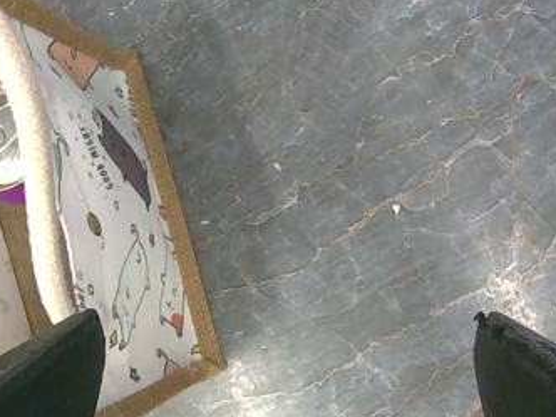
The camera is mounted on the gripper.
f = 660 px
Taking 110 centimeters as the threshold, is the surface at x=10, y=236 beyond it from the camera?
No.
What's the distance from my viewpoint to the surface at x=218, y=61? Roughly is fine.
43 centimeters.
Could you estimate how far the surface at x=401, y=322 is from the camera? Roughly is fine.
40 centimeters.
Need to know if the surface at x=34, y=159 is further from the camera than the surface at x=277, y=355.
No.
